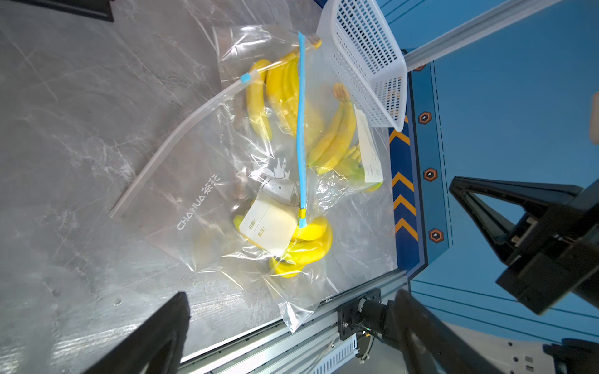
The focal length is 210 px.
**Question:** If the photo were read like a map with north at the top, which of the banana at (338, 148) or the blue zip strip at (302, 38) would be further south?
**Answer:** the banana

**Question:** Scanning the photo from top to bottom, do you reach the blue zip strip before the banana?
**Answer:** yes

